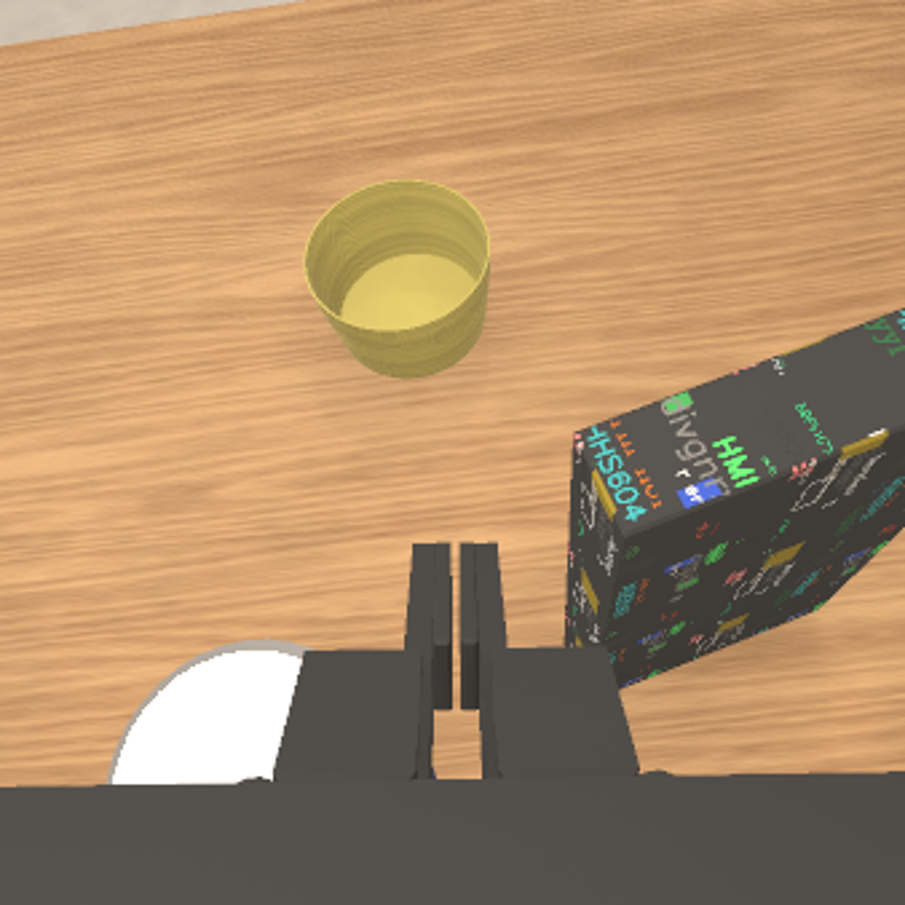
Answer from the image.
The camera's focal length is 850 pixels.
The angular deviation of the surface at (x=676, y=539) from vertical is 0 degrees.
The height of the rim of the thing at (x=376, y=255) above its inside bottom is 4.3 cm.
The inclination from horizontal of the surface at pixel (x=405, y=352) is 83 degrees.
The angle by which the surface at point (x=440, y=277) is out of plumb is 90 degrees.
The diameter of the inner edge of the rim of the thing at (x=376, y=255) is 7.8 cm.
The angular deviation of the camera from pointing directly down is 27 degrees.
